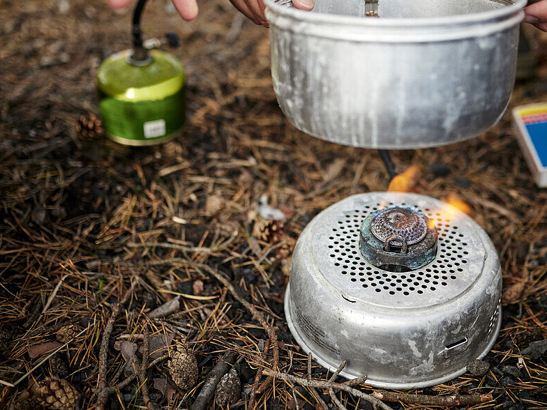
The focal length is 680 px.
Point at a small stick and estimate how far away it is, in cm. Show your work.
Pixel: (255, 316)
Endpoints: (206, 264), (275, 367)
Size in the image = √((275 − 206)² + (367 − 264)²) = 124 px
Real size ≈ 11.8 cm
Depth = focal length × real size ÷ size in the image = 680 × 11.8 ÷ 124 = 64.7 cm
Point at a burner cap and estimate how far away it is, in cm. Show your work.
Pixel: (398, 239)
Endpoints: (360, 235), (437, 243)
Size in the image = √((437 − 360)² + (243 − 235)²) = 77 px
Real size ≈ 6.9 cm
Depth = focal length × real size ÷ size in the image = 680 × 6.9 ÷ 77 = 60.9 cm
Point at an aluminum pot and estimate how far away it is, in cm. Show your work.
Pixel: (395, 57)
Endpoints: (273, 64), (515, 50)
Size in the image = √((515 − 273)² + (64 − 50)²) = 242 px
Real size ≈ 17.0 cm
Depth = focal length × real size ÷ size in the image = 680 × 17.0 ÷ 242 = 47.8 cm
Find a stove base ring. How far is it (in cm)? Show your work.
Pixel: (384, 383)
Endpoints: (298, 345), (484, 355)
Size in the image = √((484 − 298)² + (355 − 345)²) = 186 px
Real size ≈ 16.5 cm
Depth = focal length × real size ÷ size in the image = 680 × 16.5 ÷ 186 = 60.3 cm
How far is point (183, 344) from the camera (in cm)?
61.3
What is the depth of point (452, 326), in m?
0.57
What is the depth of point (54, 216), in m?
0.74
